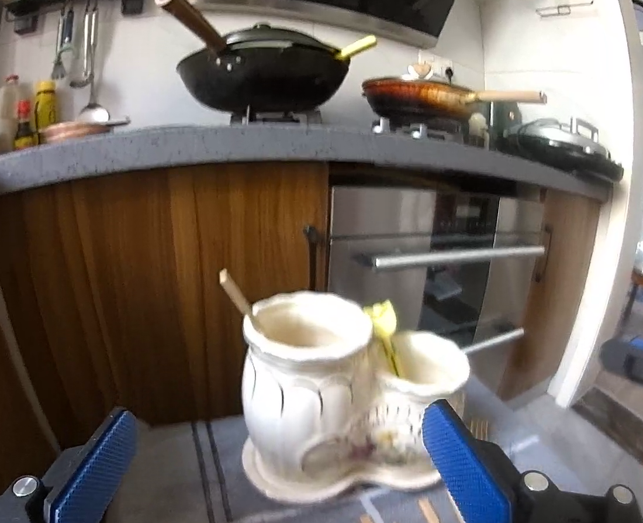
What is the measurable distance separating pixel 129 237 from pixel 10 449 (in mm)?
318

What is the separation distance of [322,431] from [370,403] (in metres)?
0.040

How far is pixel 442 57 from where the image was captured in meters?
1.182

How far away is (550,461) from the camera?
0.922 feet

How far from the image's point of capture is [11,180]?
28.8cm

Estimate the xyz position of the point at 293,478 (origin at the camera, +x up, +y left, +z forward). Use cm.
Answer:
(-16.0, 1.8, 23.2)

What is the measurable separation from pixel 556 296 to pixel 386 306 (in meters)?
0.920

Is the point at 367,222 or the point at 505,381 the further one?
the point at 505,381

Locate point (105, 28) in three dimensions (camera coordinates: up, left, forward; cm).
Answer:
(66.2, 54.7, 69.5)

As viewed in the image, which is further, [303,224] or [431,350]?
[303,224]

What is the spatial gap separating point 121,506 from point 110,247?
30.4cm

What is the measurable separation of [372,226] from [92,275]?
40.8 centimetres

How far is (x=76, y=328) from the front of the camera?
395mm

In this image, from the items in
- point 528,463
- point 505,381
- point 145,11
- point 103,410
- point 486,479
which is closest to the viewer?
point 486,479

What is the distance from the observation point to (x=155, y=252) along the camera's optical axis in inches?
16.61

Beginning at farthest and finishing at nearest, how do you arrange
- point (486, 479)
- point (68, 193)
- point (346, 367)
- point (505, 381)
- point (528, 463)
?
point (505, 381)
point (68, 193)
point (528, 463)
point (346, 367)
point (486, 479)

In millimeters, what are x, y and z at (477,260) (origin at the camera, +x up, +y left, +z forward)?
(9, -292, 630)

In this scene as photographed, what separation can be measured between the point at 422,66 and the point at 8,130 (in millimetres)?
1058

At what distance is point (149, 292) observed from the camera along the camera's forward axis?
431 mm

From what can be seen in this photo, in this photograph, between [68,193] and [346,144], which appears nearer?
[68,193]

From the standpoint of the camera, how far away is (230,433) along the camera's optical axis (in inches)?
12.38

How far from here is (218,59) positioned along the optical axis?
0.542m

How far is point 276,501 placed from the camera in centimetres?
24.6
